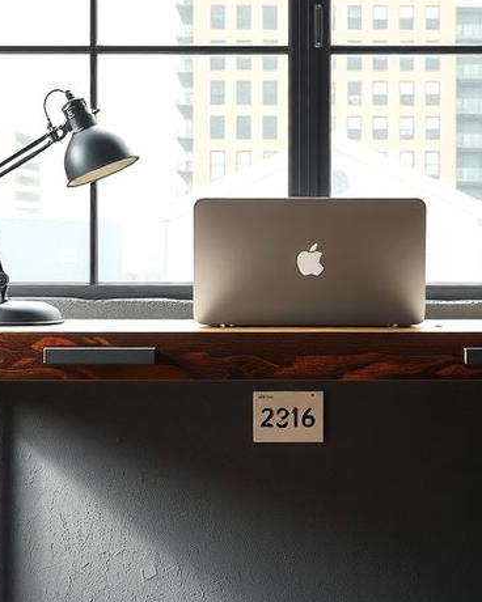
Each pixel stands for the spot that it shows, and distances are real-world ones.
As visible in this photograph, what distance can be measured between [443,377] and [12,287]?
1.16 meters

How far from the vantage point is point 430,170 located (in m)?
2.89

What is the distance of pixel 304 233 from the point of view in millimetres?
2341

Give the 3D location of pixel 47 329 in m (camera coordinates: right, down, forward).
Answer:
(-0.35, 0.05, 2.27)

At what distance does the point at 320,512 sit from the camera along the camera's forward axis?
2.77 m

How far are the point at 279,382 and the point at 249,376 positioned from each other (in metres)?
0.60

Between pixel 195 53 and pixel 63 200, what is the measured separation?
467 mm

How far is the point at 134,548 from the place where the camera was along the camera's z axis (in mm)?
2799

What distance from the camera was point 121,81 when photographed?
115 inches

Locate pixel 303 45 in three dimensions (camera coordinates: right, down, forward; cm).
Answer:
(15, -59, 288)

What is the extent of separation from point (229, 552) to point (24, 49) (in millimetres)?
1270

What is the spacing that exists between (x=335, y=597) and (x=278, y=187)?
3.15 ft

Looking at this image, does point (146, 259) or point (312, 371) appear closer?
point (312, 371)

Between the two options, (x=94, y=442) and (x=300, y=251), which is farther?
(x=94, y=442)

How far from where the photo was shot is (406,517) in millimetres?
2759

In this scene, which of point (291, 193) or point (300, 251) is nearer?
point (300, 251)

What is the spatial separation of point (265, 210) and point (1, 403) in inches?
34.3

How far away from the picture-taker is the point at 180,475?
2.80m

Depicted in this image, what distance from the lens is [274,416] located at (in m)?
2.78

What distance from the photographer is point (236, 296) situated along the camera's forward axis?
2.36 meters

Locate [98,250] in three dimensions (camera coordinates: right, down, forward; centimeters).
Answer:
(-34, -12, 294)
